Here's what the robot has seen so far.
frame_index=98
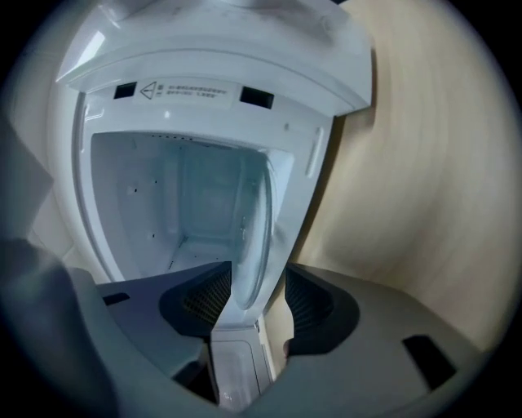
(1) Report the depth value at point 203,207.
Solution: About 0.339 m from the camera.
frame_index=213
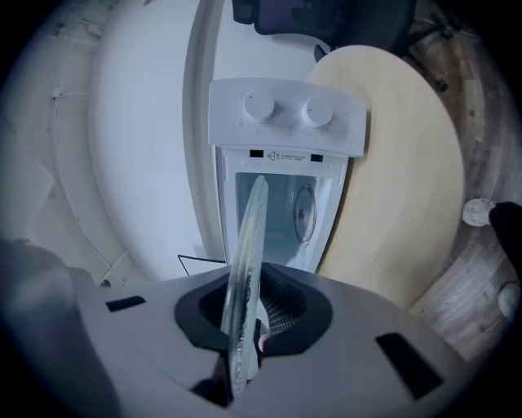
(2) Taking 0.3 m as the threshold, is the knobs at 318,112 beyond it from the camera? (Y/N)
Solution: N
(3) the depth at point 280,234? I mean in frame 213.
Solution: Approximately 0.523 m.
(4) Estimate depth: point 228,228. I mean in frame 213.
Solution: 0.243 m.
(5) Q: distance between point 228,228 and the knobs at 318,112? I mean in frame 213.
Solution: approx 0.242 m
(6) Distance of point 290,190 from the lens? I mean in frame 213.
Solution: Close to 0.464 m.
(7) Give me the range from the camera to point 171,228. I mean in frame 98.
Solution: I'd say 0.282 m.
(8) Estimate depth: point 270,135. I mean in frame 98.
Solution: Around 0.079 m.
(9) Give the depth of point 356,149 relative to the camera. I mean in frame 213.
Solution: Roughly 0.156 m from the viewpoint.
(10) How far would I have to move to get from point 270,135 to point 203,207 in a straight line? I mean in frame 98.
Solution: Straight line: 0.316 m.
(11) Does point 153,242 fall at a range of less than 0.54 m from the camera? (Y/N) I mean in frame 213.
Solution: N
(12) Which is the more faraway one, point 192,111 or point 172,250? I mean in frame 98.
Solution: Looks like point 172,250.
